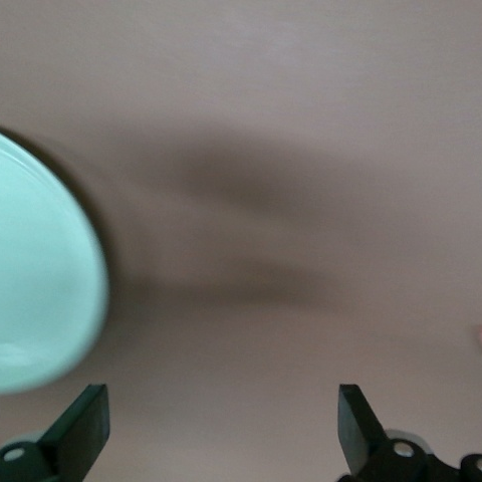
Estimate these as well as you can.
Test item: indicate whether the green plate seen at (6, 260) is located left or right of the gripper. Left.
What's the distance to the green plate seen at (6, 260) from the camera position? About 10.5 inches.
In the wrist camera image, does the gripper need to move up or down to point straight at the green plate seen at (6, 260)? Up.
